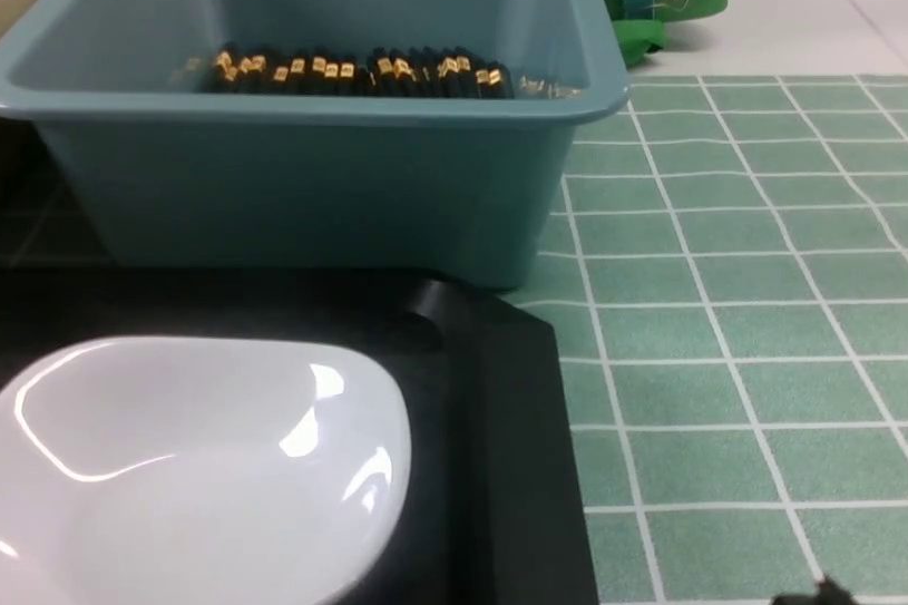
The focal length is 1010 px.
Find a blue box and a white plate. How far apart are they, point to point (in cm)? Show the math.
Blue box: pixel (300, 194), depth: about 37.7 cm
White plate: pixel (154, 495), depth: about 31.3 cm
Offset in the image plane: about 11.1 cm
Depth offset = 37.7 - 31.3 = 6.4 cm
Total distance = sqrt(offset in the image plane^2 + depth offset^2) = sqrt(11.1^2 + 6.4^2) = 12.8 cm
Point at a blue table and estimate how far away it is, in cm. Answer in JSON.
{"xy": [856, 373], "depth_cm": 39.7}
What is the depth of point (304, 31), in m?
0.587
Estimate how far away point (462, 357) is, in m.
0.374
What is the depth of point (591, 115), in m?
0.348
